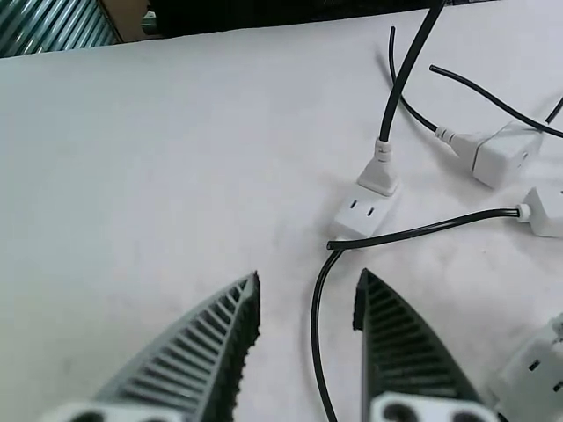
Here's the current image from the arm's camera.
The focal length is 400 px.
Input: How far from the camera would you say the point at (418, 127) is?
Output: 10.2 in
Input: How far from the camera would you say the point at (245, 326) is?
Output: 4.2 in
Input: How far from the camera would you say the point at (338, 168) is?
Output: 9.8 in
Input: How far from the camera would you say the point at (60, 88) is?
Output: 12.1 in
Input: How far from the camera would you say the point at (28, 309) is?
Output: 8.8 in
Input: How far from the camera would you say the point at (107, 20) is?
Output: 23.0 in
